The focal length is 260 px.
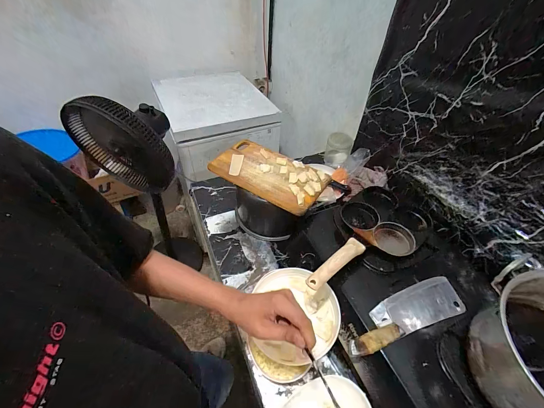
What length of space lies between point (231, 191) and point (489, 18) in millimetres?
758

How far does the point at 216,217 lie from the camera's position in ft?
2.650

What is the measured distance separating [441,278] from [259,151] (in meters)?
0.569

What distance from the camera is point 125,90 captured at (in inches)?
52.92

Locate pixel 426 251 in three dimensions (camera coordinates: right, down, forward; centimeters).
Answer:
(35.7, 10.9, 59.6)

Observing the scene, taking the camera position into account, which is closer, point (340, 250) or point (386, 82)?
point (340, 250)

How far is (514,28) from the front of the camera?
484 mm

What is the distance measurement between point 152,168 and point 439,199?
890 mm

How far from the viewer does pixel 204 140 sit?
1.079m

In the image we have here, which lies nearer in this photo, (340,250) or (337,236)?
(340,250)

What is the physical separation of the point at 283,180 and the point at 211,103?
681 millimetres

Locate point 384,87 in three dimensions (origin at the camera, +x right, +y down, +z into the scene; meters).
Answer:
(0.345, -0.357, 0.791)

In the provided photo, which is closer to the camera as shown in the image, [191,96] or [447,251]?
[447,251]

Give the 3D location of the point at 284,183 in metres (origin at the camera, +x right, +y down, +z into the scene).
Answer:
(0.035, -0.056, 0.698)

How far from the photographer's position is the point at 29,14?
1125 mm

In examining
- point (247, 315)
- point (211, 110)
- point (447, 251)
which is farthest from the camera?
point (211, 110)

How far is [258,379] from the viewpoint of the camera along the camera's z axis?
1.712ft

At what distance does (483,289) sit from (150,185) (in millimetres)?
1084

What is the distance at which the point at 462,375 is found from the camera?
445 mm

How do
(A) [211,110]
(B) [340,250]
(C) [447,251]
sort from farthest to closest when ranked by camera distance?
(A) [211,110] > (C) [447,251] > (B) [340,250]

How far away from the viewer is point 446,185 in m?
0.673

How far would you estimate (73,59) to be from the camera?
4.290ft

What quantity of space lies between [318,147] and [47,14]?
136.1cm
